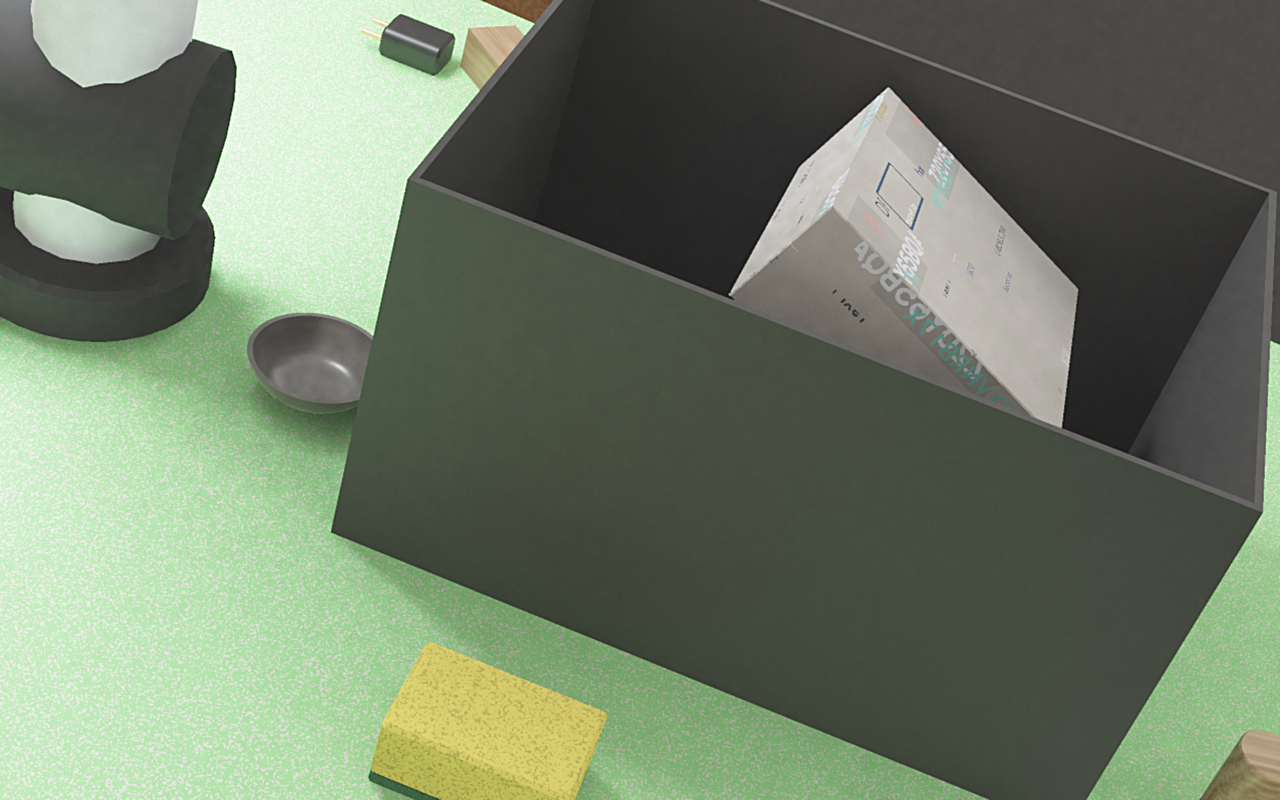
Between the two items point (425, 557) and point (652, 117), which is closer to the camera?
point (425, 557)

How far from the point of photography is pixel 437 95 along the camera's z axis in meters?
1.359

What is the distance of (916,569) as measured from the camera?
0.910 m

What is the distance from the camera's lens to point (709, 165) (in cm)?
116.4

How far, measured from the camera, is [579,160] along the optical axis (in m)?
1.187

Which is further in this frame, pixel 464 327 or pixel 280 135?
pixel 280 135

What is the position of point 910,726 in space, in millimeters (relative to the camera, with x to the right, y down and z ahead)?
(133, 161, 964)

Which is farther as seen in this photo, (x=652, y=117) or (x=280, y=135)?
(x=280, y=135)

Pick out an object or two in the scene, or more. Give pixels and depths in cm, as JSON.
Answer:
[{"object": "charger", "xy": [414, 43], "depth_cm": 136.3}, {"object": "sponge", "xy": [482, 735], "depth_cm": 87.2}]

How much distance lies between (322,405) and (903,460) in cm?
33.3

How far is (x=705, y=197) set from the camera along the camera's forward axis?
1.177 meters

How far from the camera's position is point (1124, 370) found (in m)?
1.161

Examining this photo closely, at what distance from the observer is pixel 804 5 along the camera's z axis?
3.579 m

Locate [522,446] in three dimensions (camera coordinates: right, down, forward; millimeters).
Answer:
(-56, 22, 936)

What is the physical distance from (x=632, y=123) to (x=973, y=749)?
426mm

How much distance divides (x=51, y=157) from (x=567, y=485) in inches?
12.72

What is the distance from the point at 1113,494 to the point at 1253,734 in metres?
0.188

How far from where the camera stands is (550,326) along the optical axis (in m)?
0.892
